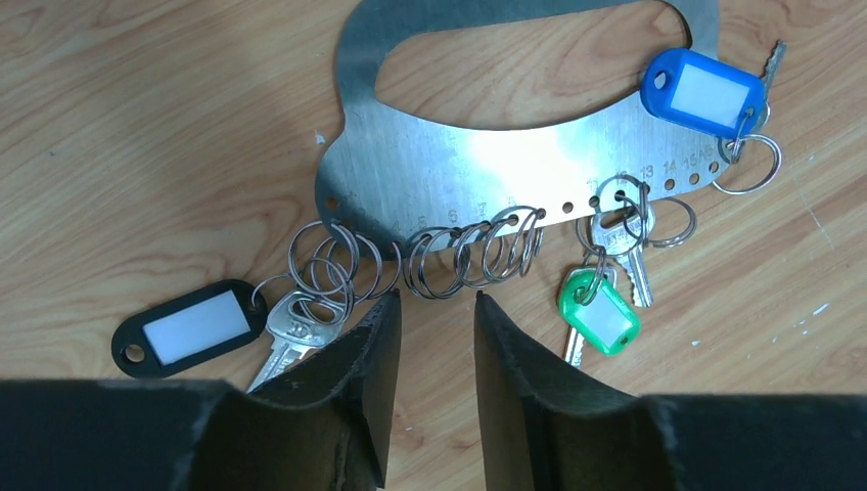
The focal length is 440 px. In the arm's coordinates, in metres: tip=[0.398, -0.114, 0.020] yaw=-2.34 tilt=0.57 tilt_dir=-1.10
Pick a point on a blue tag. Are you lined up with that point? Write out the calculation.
Blue tag: pixel (702, 94)
Spot straight below the gripper: (432, 290)
Error right in the image ≈ 0.089 m
Error up in the image ≈ 0.067 m
Image right, in the arm's axes = (cos(yaw), sin(yaw)) = (cos(-2.34), sin(-2.34)) = (-0.696, -0.718)
Image up, in the arm's axes = (-sin(yaw), cos(yaw)) = (0.718, -0.696)
Move = error right × image right + error up × image up = 0.089 × (-0.696, -0.718) + 0.067 × (0.718, -0.696) = (-0.014, -0.111) m
Target = tip + move = (0.398, -0.114) + (-0.014, -0.111) = (0.384, -0.225) m
Length of the move = √((-0.014)² + (-0.111)²) = 0.112 m
Lined up (within 0.02 m)? 0.112 ≥ 0.02, so no
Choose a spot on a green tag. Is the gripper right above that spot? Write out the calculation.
Green tag: pixel (606, 321)
Spot straight below the gripper: (432, 290)
Error right in the image ≈ 0.071 m
Error up in the image ≈ -0.019 m
Image right, in the arm's axes = (cos(yaw), sin(yaw)) = (cos(-2.34), sin(-2.34)) = (-0.696, -0.718)
Image up, in the arm's axes = (-sin(yaw), cos(yaw)) = (0.718, -0.696)
Move = error right × image right + error up × image up = 0.071 × (-0.696, -0.718) + (-0.019) × (0.718, -0.696) = (-0.063, -0.038) m
Target = tip + move = (0.398, -0.114) + (-0.063, -0.038) = (0.335, -0.152) m
Length of the move = √((-0.063)² + (-0.038)²) = 0.074 m
Lined up (within 0.02 m)? 0.074 ≥ 0.02, so no
